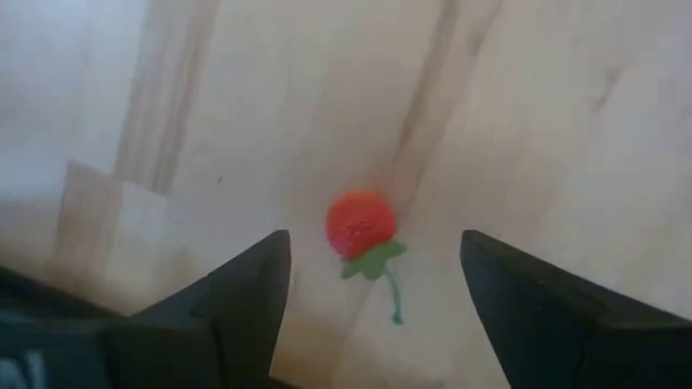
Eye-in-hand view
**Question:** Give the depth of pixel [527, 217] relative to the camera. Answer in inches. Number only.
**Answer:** 5.2

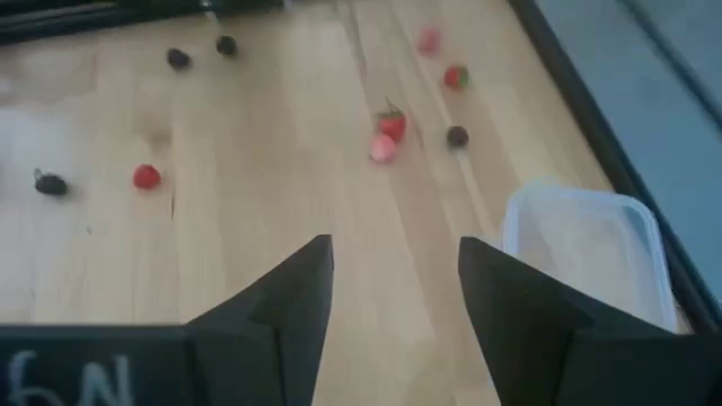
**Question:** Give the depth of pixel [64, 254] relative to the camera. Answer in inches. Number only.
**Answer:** 14.7

